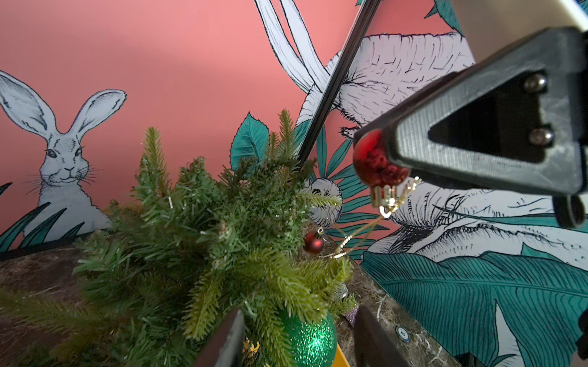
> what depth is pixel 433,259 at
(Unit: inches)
28.0 inches
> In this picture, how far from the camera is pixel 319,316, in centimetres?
13.7 centimetres
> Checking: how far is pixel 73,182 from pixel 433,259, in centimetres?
87.2 centimetres
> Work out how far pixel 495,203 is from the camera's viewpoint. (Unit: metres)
0.602 metres
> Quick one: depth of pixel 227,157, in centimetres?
71.8 centimetres
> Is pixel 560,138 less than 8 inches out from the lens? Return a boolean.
True
